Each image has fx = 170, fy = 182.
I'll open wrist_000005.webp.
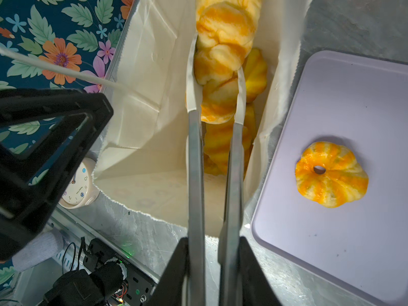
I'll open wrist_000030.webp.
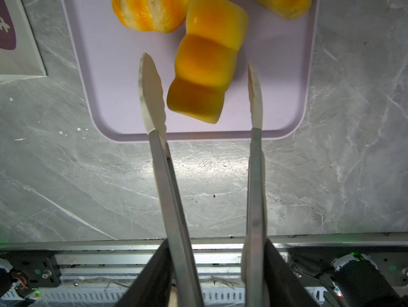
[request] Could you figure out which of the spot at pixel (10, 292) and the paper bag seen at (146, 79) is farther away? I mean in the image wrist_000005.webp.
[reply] the spot at pixel (10, 292)
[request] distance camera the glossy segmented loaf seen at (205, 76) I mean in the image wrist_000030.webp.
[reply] 0.139 m
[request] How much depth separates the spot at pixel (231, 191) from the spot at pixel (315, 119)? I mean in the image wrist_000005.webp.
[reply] 0.232 m
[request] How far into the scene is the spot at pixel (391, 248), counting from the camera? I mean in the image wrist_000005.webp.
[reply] 0.283 m
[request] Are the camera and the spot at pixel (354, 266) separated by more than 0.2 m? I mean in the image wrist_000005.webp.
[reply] yep
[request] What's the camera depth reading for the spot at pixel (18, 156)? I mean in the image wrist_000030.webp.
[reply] 0.273 m
